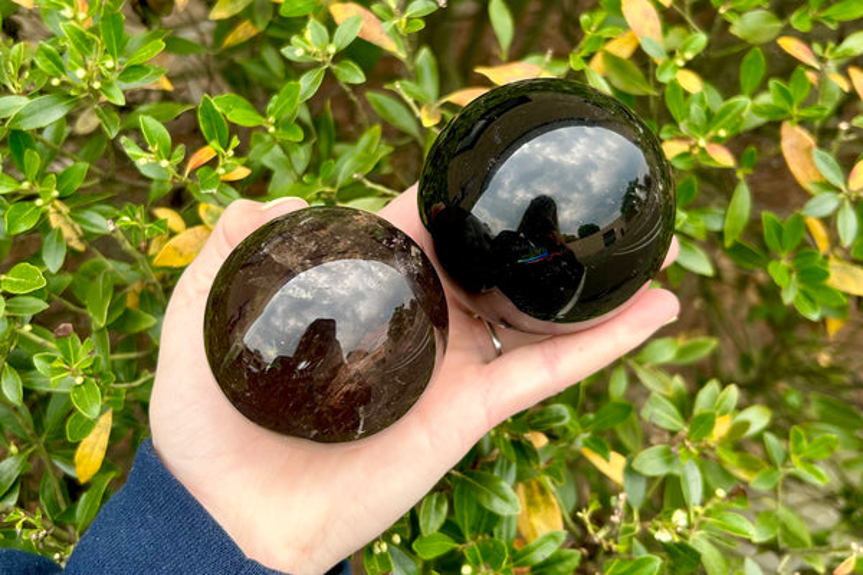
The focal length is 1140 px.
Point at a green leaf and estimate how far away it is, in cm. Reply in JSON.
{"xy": [491, 492], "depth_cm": 37.9}
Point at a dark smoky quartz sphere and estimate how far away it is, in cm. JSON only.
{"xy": [548, 206], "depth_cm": 32.3}
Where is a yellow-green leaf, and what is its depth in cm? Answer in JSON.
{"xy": [92, 449], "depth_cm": 37.6}
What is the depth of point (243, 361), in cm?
31.8
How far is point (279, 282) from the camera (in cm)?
31.8
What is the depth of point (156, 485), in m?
0.358
